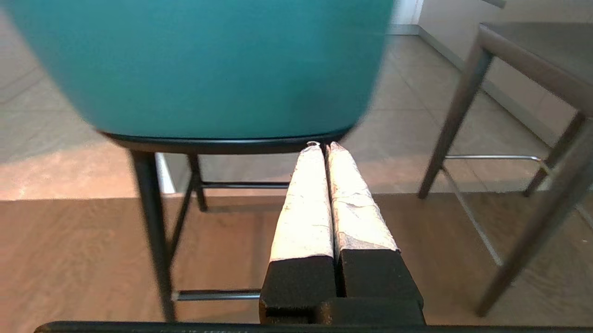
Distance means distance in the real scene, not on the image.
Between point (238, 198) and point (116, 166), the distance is 52.8 cm.
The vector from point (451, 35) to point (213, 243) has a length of 186.2 cm.
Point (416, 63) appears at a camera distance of 190.7 cm.
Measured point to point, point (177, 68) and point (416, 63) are 194.3 cm apart.
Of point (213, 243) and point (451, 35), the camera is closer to point (213, 243).
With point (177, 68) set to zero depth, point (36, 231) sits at 62.9 cm.
